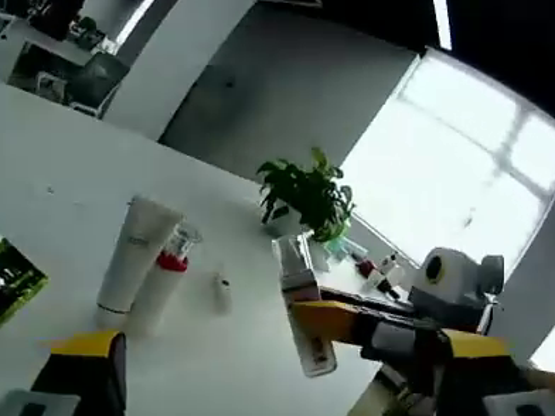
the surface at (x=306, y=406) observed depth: 0.40 m
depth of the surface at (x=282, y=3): 3.40 m
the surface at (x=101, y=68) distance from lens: 1.74 m
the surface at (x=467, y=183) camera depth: 2.12 m
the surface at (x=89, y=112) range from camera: 1.59 m
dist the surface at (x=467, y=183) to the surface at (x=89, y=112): 2.88 m
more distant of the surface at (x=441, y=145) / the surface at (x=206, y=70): the surface at (x=206, y=70)
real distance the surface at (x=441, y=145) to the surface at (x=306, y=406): 2.48 m
